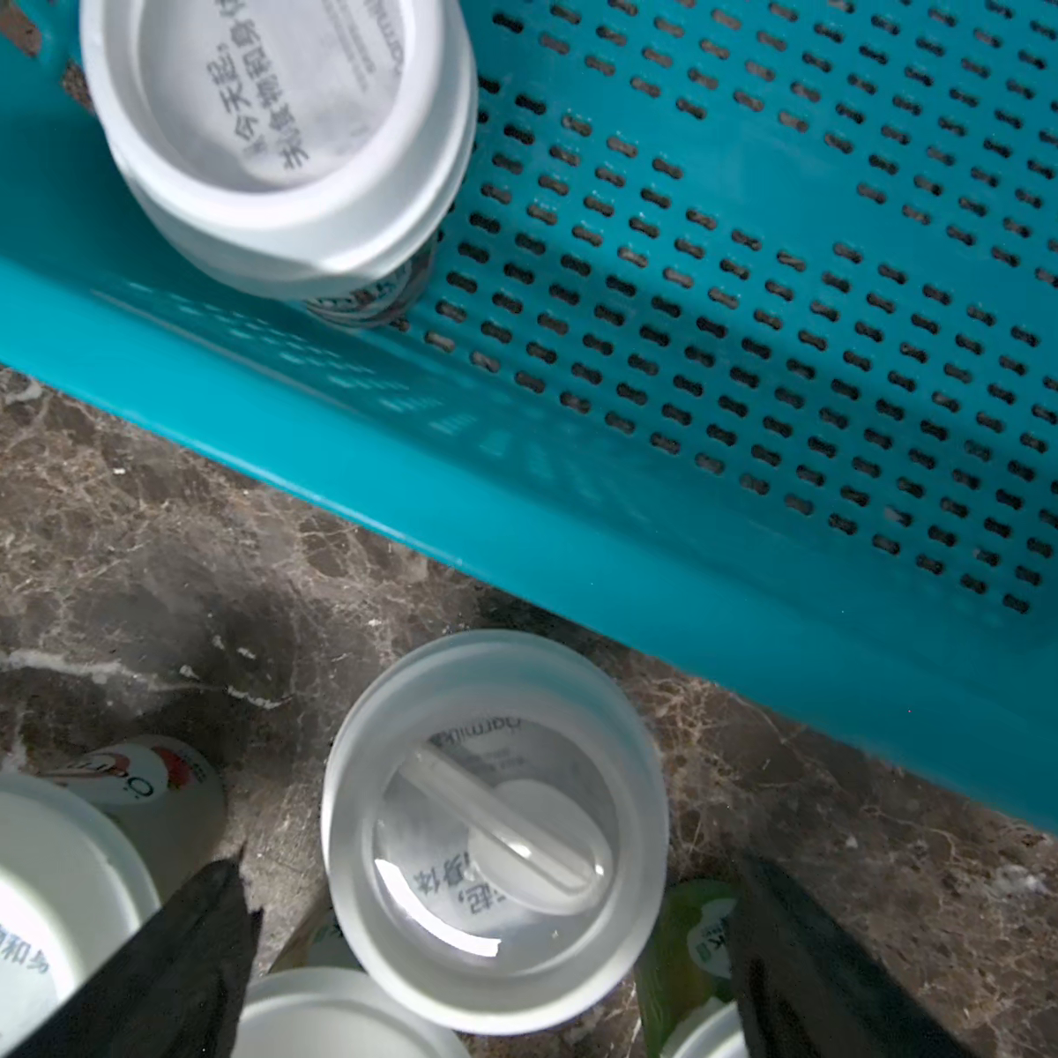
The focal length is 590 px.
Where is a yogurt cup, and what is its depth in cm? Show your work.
Pixel: (287, 119)
Edges: (115, 163), (466, 163)
Span in the image = 466 - 115 = 351 px
Real span ≈ 6.2 cm
Distance = focal length × real span / span in the image = 590 × 6.2 / 351 = 10.4 cm
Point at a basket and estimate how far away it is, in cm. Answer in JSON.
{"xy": [852, 383], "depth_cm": 18.4}
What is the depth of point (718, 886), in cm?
18.8
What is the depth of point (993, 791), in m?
0.08
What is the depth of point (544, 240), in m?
0.18
